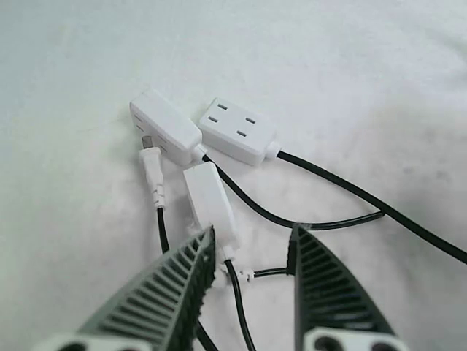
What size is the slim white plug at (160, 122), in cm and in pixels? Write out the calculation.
Actual span ≈ 5.3 cm
Edges: (133, 99), (201, 157)
Span in pixels = √((201 − 133)² + (157 − 99)²) = 89 px
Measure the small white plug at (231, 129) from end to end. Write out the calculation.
Actual span ≈ 4.9 cm
Edges: (202, 116), (278, 151)
Span in pixels = √((278 − 202)² + (151 − 116)²) = 84 px
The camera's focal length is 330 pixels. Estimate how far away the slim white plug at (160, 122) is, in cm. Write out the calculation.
Distance from the camera = focal length × actual span ÷ span in pixels = 330 × 5.3 ÷ 89 = 19.7 cm
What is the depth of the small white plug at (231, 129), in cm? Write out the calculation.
Distance from the camera = focal length × actual span ÷ span in pixels = 330 × 4.9 ÷ 84 = 19.3 cm
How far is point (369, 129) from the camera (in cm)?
20.8
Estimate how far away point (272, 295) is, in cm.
17.0
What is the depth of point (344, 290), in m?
0.087
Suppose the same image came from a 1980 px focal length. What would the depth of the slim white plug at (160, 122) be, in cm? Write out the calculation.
Distance from the camera = focal length × actual span ÷ span in pixels = 1980 × 5.3 ÷ 89 = 117.9 cm
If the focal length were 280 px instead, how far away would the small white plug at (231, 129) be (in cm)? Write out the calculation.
Distance from the camera = focal length × actual span ÷ span in pixels = 280 × 4.9 ÷ 84 = 16.3 cm
